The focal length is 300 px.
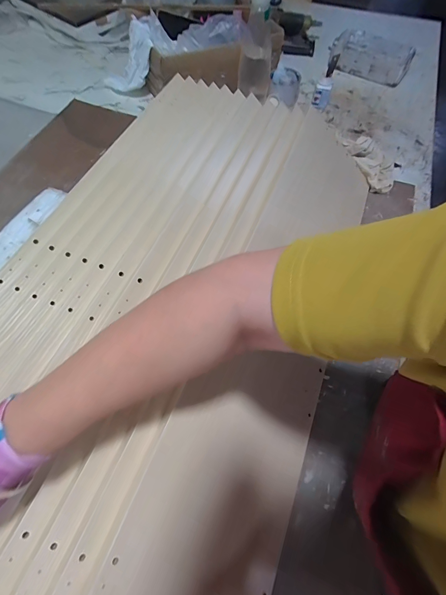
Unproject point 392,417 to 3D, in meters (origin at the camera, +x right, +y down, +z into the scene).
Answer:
(0.146, 0.103, 0.257)

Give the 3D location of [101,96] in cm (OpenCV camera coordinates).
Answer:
(-32.3, -53.2, 79.4)

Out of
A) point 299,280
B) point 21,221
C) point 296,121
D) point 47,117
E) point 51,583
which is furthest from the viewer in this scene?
point 47,117

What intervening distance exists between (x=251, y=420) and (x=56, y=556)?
20.6cm

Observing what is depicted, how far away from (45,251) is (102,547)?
0.318 m

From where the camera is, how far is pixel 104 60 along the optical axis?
0.874 metres

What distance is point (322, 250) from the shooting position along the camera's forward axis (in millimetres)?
193

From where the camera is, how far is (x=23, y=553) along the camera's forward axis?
24.5cm

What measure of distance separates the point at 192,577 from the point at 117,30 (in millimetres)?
1293

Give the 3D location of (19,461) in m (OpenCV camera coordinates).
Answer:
(-0.142, 0.114, 0.210)

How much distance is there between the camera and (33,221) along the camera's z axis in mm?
431

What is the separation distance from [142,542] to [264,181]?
1.989 ft

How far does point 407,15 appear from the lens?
92.6cm

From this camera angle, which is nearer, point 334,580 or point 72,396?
point 72,396

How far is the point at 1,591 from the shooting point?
23.5 centimetres

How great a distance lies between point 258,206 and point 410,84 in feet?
1.955

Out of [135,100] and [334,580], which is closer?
[334,580]

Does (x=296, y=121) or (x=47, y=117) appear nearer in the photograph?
(x=296, y=121)

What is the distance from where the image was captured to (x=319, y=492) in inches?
14.77

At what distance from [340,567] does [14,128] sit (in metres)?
1.003

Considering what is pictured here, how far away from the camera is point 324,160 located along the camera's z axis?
0.592 meters

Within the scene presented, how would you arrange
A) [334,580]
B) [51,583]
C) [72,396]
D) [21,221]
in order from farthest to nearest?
[21,221]
[334,580]
[51,583]
[72,396]

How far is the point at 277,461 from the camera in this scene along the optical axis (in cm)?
34.8
